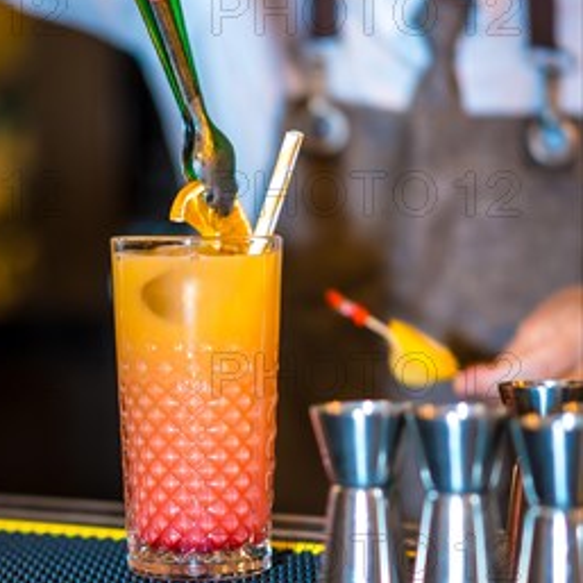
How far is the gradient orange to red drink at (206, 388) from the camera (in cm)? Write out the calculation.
Edge pixels: (191, 237), (191, 580)
Physical size ~ 15.1 cm
Size in pixels = 580 - 237 = 343 px
Focal length ~ 2350 px
Depth = focal length * physical size / size in pixels = 2350 * 15.1 / 343 = 103.5 cm
